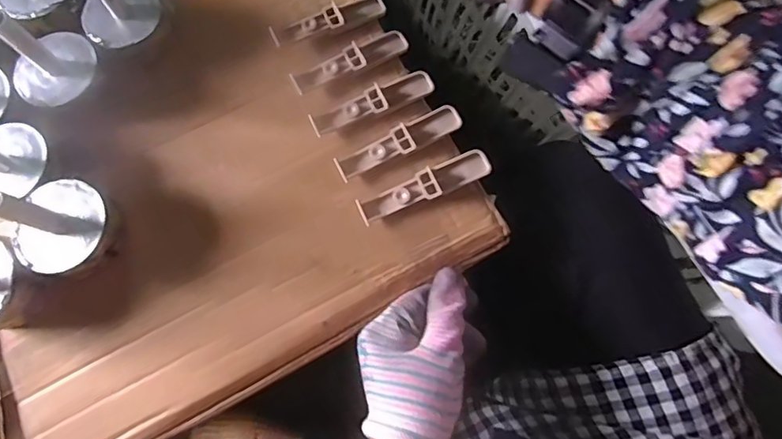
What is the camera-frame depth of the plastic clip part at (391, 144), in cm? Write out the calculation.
Edges: (337, 168), (460, 115)
Real size parallel to the image plane ≈ 10.0 cm
Size in pixels = sqrt((460 - 337)^2 + (168 - 115)^2) = 134 px
Focal length ≈ 500 px
Depth = focal length * real size / size in pixels = 500 * 10.0 / 134 = 37.3 cm
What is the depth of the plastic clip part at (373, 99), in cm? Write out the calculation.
Edges: (311, 123), (432, 82)
Real size parallel to the image plane ≈ 9.9 cm
Size in pixels = sqrt((432 - 311)^2 + (123 - 82)^2) = 128 px
Depth = focal length * real size / size in pixels = 500 * 9.9 / 128 = 38.7 cm
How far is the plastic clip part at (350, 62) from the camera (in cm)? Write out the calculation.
Edges: (293, 81), (405, 39)
Real size parallel to the image plane ≈ 9.6 cm
Size in pixels = sqrt((405 - 293)^2 + (81 - 39)^2) = 120 px
Depth = focal length * real size / size in pixels = 500 * 9.6 / 120 = 40.0 cm
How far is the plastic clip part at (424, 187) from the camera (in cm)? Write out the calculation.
Edges: (358, 211), (488, 160)
Real size parallel to the image plane ≈ 10.1 cm
Size in pixels = sqrt((488 - 358)^2 + (211 - 160)^2) = 140 px
Depth = focal length * real size / size in pixels = 500 * 10.1 / 140 = 36.1 cm
